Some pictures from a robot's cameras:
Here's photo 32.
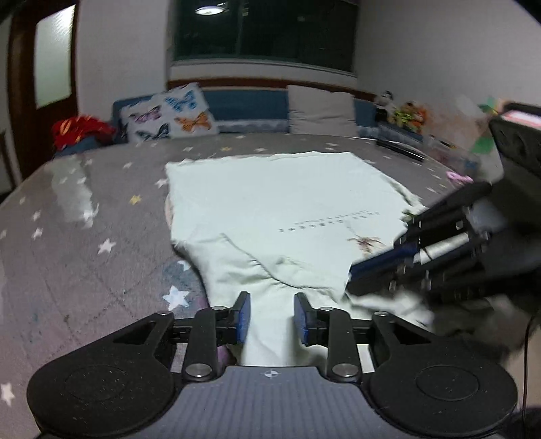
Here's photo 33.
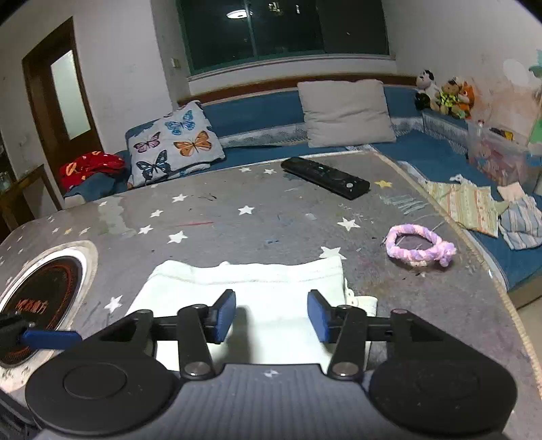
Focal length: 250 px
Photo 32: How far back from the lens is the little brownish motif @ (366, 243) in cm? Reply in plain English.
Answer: About 27.8 centimeters from the camera.
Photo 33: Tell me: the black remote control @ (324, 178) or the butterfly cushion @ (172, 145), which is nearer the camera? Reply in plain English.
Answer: The black remote control is nearer.
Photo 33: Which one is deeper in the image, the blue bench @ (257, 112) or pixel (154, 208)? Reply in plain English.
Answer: The blue bench @ (257, 112) sits farther back.
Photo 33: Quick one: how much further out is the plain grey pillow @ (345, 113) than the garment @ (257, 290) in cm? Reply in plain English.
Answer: About 125.0 centimeters further away.
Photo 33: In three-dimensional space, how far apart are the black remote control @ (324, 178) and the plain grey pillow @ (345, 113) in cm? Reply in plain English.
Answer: About 134.2 centimeters.
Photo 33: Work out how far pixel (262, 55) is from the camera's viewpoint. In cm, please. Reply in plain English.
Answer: That's 199.2 centimeters.
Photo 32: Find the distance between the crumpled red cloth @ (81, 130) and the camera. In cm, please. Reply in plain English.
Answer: Around 107.7 centimeters.
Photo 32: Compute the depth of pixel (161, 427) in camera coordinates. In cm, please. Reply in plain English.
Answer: Roughly 3.9 centimeters from the viewpoint.
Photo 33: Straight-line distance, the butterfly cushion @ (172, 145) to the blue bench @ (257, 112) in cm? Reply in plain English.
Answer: Roughly 61.5 centimeters in a straight line.
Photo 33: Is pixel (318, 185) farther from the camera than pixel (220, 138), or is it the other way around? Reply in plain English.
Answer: pixel (220, 138)
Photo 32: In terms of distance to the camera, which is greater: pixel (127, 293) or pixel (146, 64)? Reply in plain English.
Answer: Farther: pixel (146, 64)
